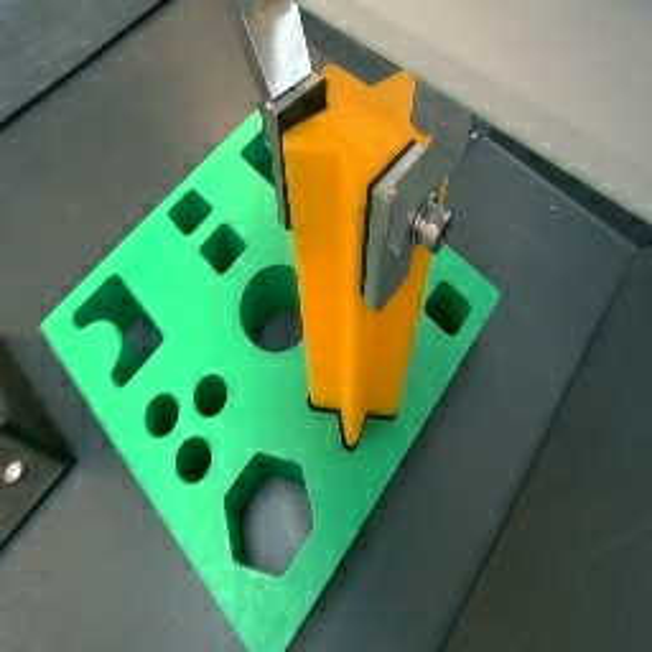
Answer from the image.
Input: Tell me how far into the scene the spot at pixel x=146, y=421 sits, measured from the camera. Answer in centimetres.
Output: 24.7 cm
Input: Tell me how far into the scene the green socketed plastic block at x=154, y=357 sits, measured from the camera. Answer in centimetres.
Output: 25.9 cm
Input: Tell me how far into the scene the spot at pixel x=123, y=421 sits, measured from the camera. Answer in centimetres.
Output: 24.4 cm
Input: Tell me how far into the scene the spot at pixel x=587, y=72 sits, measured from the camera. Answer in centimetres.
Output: 6.2 cm
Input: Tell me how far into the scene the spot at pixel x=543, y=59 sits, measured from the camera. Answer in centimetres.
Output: 6.4 cm
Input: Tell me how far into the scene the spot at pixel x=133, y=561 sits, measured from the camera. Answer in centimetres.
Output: 26.3 cm
